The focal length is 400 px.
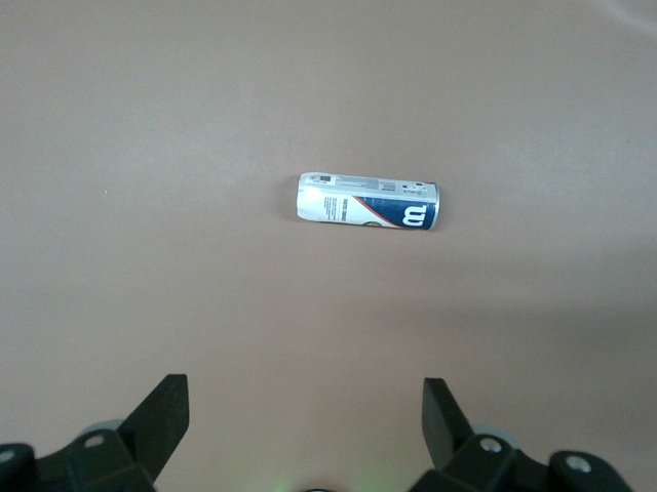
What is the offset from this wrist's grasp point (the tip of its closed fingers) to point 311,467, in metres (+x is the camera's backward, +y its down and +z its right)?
(-0.561, 0.337, -0.027)

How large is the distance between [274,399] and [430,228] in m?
0.405

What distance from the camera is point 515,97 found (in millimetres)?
640

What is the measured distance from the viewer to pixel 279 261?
67.7 cm

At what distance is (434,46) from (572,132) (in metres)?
0.266

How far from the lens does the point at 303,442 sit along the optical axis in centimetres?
71.9

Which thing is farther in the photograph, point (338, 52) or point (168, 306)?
point (168, 306)

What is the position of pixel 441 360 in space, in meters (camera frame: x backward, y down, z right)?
(-0.697, 0.193, 0.194)

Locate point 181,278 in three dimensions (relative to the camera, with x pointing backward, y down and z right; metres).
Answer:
(-0.681, 0.048, -0.258)

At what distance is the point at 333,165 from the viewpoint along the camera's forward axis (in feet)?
2.152

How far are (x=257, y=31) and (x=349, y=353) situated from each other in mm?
554

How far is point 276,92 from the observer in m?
0.641

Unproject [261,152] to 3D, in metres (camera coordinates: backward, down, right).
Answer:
(-0.654, -0.162, -0.116)

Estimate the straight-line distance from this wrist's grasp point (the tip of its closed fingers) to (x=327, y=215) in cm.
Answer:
45.6

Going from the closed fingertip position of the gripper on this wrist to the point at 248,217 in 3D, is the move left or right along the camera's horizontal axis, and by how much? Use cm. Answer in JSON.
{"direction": "left", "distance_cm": 12.8}

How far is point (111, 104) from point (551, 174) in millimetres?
734

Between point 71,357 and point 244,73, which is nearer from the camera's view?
point 244,73

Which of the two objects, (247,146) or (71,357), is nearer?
(247,146)

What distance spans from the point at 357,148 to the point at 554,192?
33.7 cm

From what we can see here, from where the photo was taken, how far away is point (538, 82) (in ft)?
2.088

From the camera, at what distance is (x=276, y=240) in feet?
2.206

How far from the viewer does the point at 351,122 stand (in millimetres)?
647

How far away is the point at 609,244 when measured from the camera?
66.9 cm

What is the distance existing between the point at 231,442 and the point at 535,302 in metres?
0.595

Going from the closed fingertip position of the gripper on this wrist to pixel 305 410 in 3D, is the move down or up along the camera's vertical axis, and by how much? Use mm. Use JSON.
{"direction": "down", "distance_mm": 225}
